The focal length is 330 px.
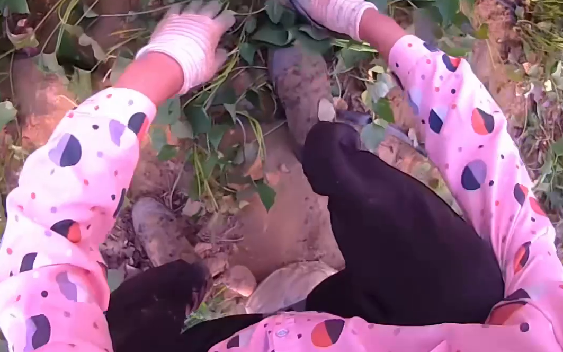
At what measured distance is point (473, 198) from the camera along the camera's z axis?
26.5 centimetres

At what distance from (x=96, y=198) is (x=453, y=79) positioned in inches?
14.74

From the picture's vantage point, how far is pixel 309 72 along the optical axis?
510mm

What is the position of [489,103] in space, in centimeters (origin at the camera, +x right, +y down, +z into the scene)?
(24.6, -8.1, 31.9)

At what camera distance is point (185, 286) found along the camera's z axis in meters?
0.51

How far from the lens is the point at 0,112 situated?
13.95 inches

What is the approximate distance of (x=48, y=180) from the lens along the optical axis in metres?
0.21

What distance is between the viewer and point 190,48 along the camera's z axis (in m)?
0.32

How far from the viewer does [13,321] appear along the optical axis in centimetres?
15.8

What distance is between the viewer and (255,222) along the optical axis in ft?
2.37

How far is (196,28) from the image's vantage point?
13.15 inches

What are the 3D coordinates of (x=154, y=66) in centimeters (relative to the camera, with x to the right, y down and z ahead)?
(-12.5, -11.0, 29.6)

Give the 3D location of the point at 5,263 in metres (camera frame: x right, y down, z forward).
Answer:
(-0.212, 0.072, 0.179)
